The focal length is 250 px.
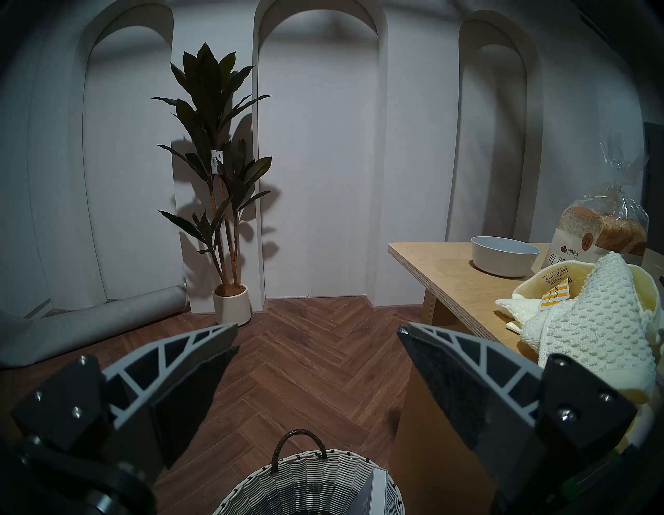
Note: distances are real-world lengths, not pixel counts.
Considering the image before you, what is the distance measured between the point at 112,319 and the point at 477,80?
294.8 cm

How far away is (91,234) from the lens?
160.4 cm

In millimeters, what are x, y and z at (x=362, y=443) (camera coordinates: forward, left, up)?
(842, -129, -680)

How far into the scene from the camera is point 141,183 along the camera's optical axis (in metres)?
1.567

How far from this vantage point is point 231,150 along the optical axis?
1.350 metres

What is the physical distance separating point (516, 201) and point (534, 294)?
7.138 feet

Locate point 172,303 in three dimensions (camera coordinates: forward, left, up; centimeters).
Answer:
(157.7, 101.2, -31.0)

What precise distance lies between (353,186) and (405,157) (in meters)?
0.393

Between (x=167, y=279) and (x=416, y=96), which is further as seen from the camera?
(x=167, y=279)

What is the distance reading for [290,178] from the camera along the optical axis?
5.574 ft

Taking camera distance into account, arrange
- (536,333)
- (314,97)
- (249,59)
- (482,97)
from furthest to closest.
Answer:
(482,97)
(314,97)
(249,59)
(536,333)

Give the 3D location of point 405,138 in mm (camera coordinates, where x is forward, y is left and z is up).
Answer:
(1523, -491, 734)

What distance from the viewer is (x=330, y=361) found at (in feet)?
4.160

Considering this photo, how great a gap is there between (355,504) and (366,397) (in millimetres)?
614

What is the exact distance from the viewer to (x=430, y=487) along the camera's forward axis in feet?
1.540

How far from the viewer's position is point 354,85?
1.567 m

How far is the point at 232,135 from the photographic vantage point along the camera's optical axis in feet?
4.585

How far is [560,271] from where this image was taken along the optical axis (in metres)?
0.261

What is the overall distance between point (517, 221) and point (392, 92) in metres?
1.487

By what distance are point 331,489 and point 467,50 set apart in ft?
8.269

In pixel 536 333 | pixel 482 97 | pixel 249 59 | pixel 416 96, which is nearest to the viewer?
pixel 536 333

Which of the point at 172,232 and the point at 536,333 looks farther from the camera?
the point at 172,232

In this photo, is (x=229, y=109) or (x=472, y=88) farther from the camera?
(x=472, y=88)
